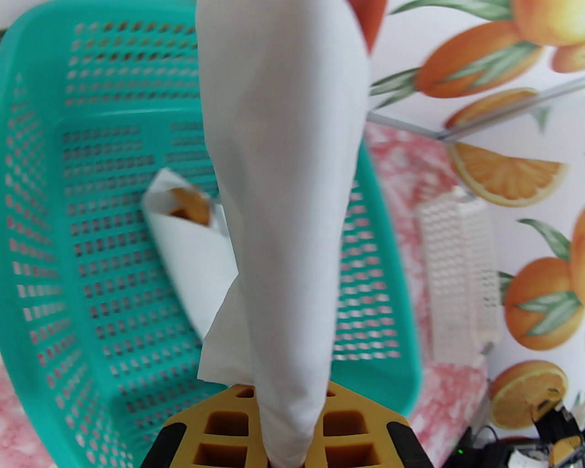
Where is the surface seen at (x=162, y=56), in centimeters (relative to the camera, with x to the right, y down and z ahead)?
(-9.3, -13.6, 19.1)

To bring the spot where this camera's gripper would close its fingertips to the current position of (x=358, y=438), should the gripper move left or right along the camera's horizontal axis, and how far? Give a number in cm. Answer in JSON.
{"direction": "right", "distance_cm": 2.2}

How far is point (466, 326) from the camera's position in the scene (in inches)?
15.48

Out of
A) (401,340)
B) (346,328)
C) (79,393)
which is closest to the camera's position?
(79,393)

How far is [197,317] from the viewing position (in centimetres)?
20.7

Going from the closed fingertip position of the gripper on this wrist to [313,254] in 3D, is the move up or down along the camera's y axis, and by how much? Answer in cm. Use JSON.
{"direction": "up", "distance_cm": 4.3}

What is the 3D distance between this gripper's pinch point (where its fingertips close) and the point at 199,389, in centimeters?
15.7

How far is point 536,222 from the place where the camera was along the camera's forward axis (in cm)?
56.8

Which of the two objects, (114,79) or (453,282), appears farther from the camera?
(453,282)

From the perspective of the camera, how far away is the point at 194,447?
0.05 m

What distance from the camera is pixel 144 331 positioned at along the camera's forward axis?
0.658ft

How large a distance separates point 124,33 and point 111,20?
0.056ft

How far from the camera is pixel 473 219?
562 millimetres

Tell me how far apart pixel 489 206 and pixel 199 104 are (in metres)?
0.74

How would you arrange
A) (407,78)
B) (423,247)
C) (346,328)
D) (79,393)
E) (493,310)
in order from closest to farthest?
1. (79,393)
2. (346,328)
3. (407,78)
4. (423,247)
5. (493,310)

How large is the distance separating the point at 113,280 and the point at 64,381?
0.09 metres

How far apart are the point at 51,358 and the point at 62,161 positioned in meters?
0.15

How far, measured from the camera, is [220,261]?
221mm

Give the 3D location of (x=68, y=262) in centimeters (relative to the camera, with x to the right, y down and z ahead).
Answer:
(-15.0, 1.9, 17.4)

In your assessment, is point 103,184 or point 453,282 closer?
point 103,184

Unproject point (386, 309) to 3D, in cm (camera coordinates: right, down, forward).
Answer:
(8.3, 6.0, 23.8)

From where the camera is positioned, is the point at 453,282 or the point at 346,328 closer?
the point at 346,328

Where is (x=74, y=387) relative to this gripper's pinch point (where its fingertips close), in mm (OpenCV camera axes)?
(-114, 41, 33)

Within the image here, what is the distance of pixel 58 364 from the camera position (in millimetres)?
118

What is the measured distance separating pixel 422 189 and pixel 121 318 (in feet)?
1.71

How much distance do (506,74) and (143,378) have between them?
0.68m

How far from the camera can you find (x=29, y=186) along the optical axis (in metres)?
0.14
